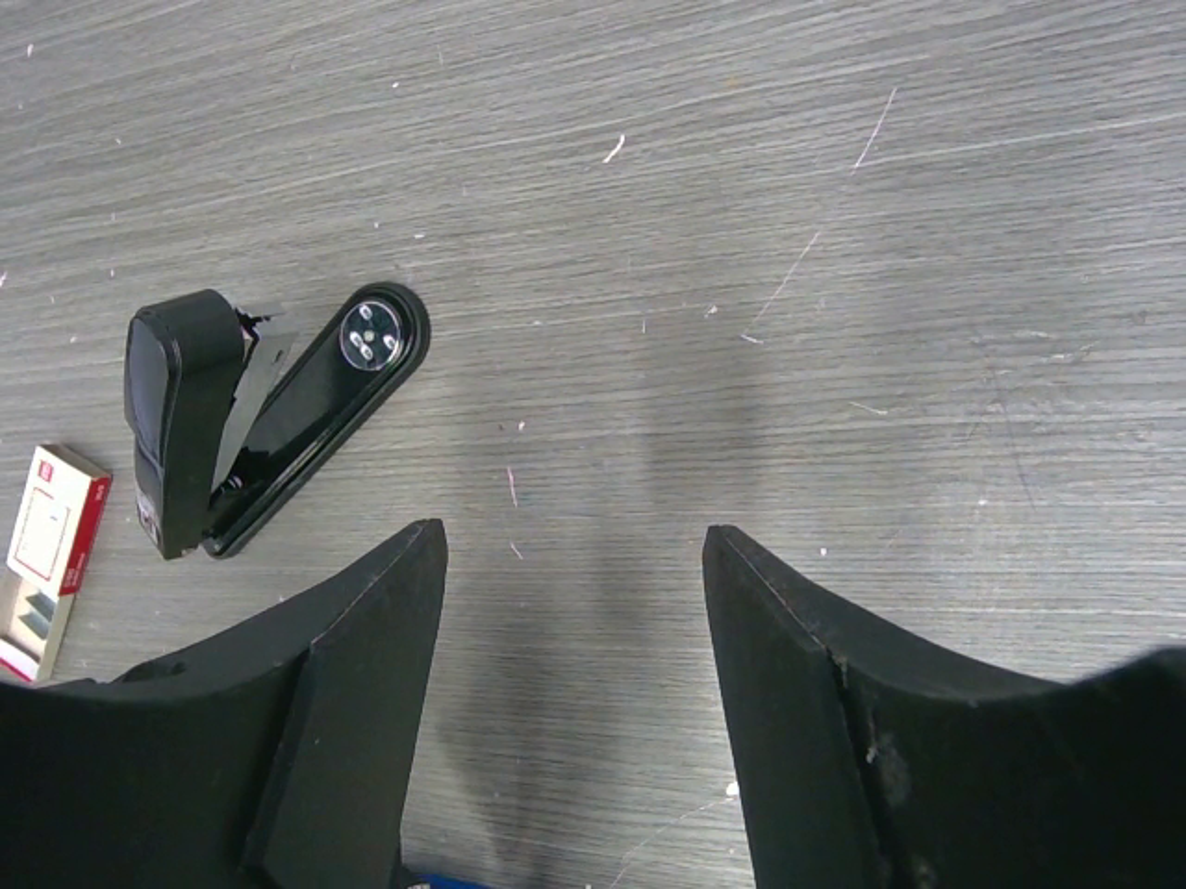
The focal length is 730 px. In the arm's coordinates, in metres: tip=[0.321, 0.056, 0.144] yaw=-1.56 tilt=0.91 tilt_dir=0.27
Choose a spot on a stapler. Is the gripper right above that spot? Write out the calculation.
Stapler: at (228, 443)
Where the gripper would land: (686, 497)
Offset right in the picture ≈ -0.167 m
Offset up in the picture ≈ 0.020 m
Picture right, in the arm's axes = (cos(yaw), sin(yaw)) = (cos(-1.56), sin(-1.56)) = (0.011, -1.000)
Picture up, in the arm's axes = (-sin(yaw), cos(yaw)) = (1.000, 0.011)
Move = offset right · picture right + offset up · picture up = -0.167 · (0.011, -1.000) + 0.020 · (1.000, 0.011) = (0.018, 0.167) m
Goal = tip + move = (0.321, 0.056) + (0.018, 0.167) = (0.339, 0.223) m
Length of the move = √(0.018² + 0.167²) = 0.168 m
Lined up (within 0.02 m)? 0.168 ≥ 0.02, so no
